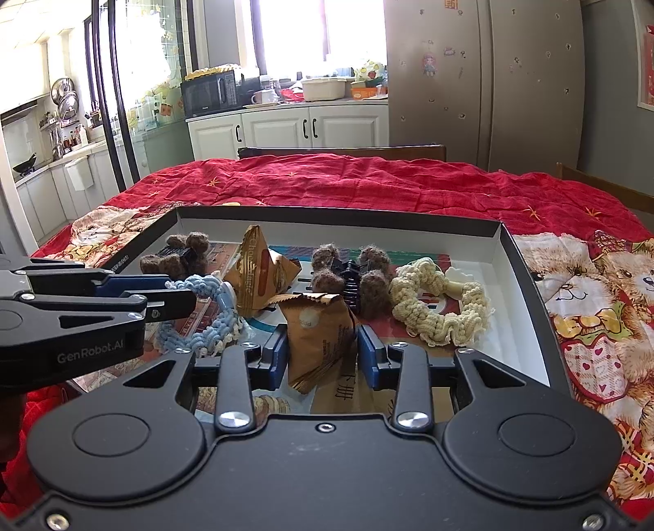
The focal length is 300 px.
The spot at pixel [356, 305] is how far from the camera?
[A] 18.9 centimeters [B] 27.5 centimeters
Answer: [A]
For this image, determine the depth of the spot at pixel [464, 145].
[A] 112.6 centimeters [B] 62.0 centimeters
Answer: [A]
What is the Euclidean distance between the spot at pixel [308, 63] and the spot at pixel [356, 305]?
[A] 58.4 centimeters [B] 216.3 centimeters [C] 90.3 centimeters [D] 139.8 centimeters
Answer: [B]
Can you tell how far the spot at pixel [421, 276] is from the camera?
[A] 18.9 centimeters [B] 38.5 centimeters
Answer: [A]
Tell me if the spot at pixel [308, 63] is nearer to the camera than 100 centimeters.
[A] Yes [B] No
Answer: [B]
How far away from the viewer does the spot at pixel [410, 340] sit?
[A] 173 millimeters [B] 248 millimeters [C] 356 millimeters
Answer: [A]
